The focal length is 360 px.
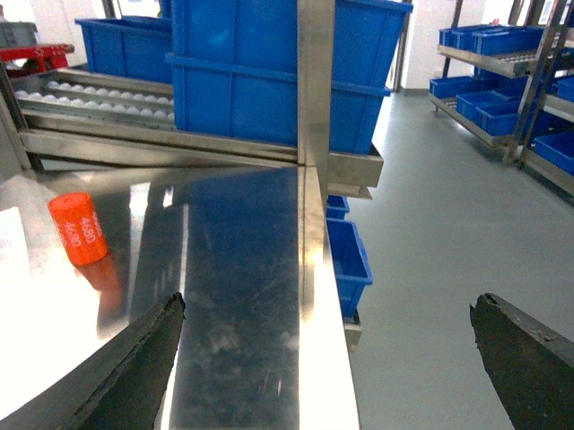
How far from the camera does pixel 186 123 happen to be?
81.6cm

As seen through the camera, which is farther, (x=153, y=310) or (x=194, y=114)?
(x=194, y=114)

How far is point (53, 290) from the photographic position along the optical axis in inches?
16.38

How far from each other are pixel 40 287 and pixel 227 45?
1.837 ft

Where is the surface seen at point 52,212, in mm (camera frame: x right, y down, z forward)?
(-286, -13, 425)

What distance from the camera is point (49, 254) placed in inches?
18.87

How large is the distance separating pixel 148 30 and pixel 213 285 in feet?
3.35

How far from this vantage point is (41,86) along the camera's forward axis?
3.458 feet

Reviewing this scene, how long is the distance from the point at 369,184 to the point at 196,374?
0.62 m

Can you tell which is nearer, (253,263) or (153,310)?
(153,310)

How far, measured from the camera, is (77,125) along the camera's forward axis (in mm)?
765

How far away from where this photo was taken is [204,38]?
2.381ft

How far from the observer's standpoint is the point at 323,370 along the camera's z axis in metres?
0.32

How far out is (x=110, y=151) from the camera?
0.75 m

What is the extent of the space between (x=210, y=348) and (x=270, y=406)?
8.4cm

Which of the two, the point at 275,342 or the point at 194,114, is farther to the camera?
the point at 194,114

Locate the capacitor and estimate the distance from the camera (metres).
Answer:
(77, 228), 0.435 metres

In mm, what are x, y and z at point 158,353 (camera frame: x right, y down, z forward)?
(-33, 32, 88)
